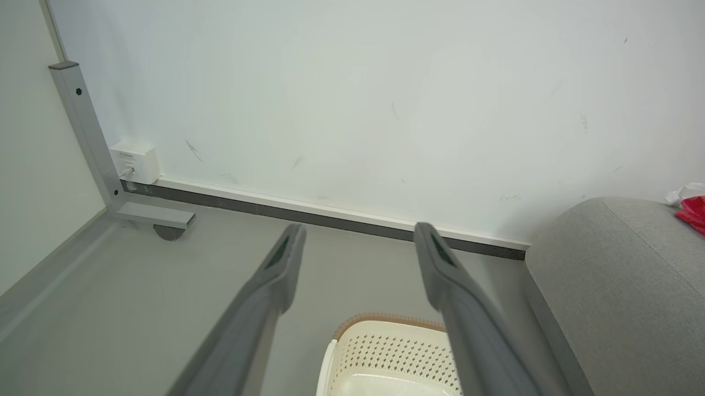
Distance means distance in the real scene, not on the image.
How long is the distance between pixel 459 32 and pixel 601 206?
1.495 feet

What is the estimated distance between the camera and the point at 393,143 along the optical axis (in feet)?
2.144

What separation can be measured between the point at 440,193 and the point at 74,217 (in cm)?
83.0

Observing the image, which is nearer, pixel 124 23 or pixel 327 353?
pixel 327 353

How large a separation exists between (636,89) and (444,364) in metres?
0.696

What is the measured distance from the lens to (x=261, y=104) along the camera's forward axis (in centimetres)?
61.5

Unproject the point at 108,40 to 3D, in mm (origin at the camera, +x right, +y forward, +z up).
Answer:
(-519, 550, 360)

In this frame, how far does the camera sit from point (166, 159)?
28.14 inches

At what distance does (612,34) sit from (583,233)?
0.392 metres

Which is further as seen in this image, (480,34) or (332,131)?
(332,131)

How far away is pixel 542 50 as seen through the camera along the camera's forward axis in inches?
20.38

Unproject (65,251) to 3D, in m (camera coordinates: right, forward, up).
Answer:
(-0.585, 0.529, -0.087)

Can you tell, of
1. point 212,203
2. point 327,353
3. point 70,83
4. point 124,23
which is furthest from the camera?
point 212,203

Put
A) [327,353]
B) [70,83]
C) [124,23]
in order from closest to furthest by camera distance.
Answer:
[327,353]
[70,83]
[124,23]

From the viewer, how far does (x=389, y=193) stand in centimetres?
73.9

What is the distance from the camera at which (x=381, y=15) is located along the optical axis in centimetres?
50.2

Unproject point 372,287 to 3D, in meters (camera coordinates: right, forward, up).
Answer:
(0.051, 0.675, -0.195)

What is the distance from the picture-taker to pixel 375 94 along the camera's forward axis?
58.9 centimetres

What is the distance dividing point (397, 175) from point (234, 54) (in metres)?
0.457

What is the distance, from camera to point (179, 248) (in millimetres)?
660

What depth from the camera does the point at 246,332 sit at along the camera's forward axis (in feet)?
0.210

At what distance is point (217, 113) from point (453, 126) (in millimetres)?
549
